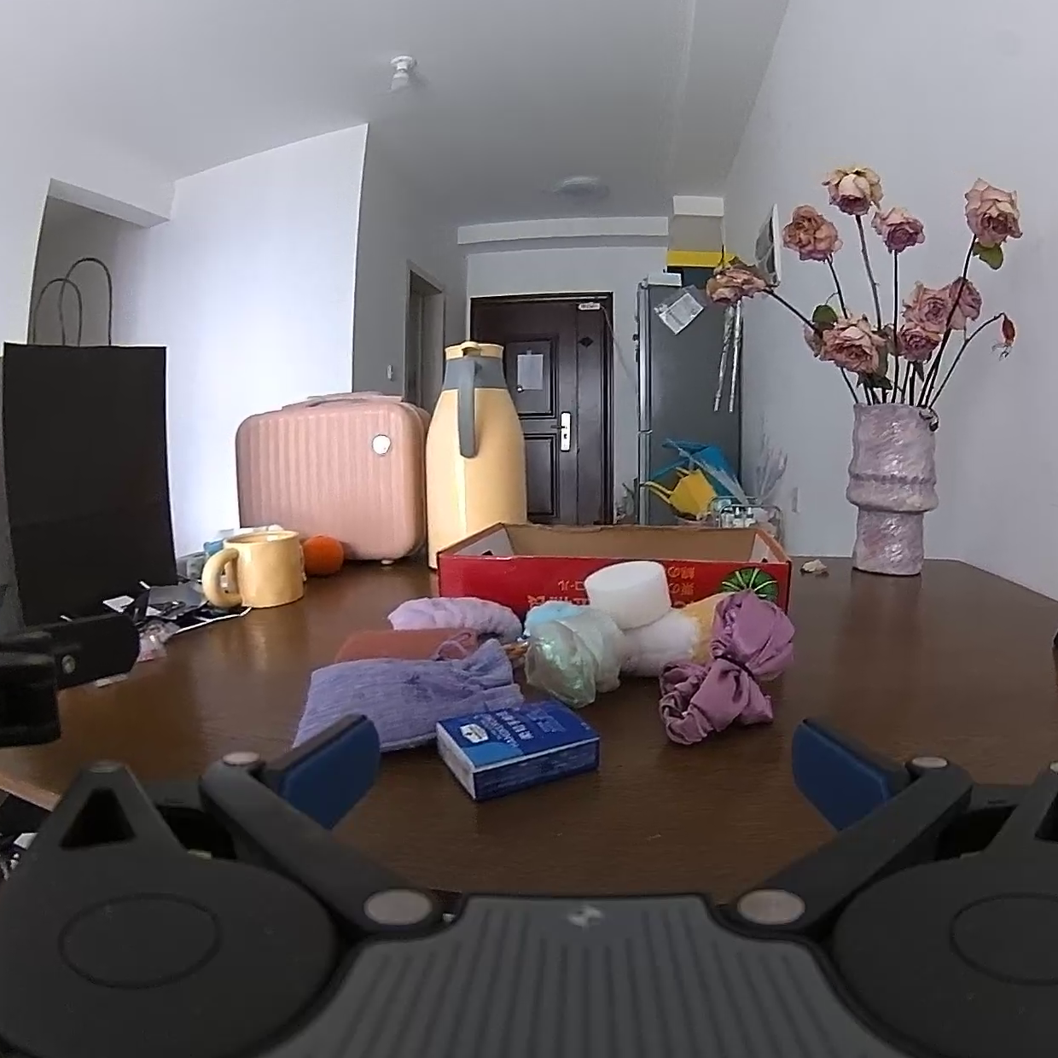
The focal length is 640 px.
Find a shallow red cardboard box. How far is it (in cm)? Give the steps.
Location: (512, 566)
Opposite edges: (438, 570), (790, 570)
Size in the image = 790 − 438 = 352 px
Real size ≈ 32.5 cm
Depth = focal length × real size ÷ size in the image = 640 × 32.5 ÷ 352 = 59.1 cm
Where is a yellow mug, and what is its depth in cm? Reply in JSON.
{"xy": [261, 566], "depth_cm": 65.8}
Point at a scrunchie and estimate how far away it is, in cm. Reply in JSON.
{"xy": [754, 635], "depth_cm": 39.0}
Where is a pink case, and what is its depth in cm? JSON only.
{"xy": [337, 466], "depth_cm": 87.0}
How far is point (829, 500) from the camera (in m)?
1.80
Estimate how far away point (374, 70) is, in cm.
212.0
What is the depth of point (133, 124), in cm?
199.7
